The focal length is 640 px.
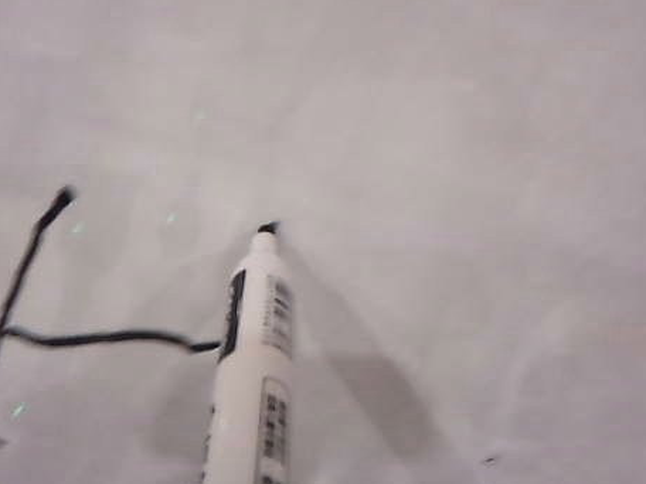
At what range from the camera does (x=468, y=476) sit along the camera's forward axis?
17.5 cm

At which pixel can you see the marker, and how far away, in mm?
(251, 409), 107 mm

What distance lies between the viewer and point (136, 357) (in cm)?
18.4

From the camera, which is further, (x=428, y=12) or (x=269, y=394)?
(x=428, y=12)

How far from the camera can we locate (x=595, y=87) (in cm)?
15.2

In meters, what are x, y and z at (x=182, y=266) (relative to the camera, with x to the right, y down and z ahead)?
(-0.039, 0.007, 0.177)

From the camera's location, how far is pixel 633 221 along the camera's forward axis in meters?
0.156

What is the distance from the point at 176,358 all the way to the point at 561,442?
106mm

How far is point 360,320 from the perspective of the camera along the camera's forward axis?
171 mm

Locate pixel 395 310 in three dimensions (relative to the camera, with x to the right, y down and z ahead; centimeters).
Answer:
(1.9, 1.8, 16.9)

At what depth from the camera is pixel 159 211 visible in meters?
0.175

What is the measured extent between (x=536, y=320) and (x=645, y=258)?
1.13 inches

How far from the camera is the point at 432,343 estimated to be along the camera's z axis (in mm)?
169

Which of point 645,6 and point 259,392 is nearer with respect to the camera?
point 259,392

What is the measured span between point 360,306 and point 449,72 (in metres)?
0.062

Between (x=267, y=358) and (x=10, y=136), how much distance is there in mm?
109

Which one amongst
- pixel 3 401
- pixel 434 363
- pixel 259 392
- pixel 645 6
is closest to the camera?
pixel 259 392

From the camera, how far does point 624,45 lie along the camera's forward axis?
149mm
